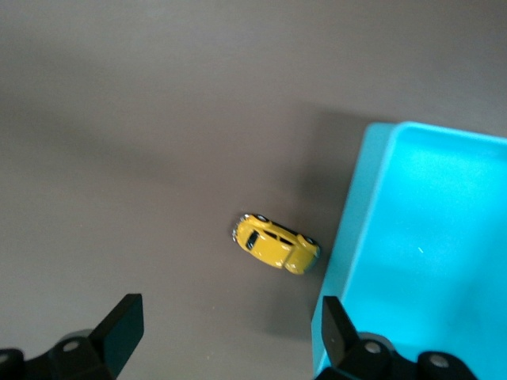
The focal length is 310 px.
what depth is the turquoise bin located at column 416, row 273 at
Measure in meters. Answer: Its depth is about 0.407 meters.
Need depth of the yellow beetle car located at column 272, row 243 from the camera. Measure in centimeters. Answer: About 37.1 centimeters.
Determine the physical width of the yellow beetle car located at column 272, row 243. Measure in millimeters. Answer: 51 millimeters, roughly.
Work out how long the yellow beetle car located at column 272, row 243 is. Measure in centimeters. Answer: About 11.1 centimeters, I think.
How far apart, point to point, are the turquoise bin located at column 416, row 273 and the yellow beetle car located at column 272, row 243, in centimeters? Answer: I'd say 20.4 centimeters.
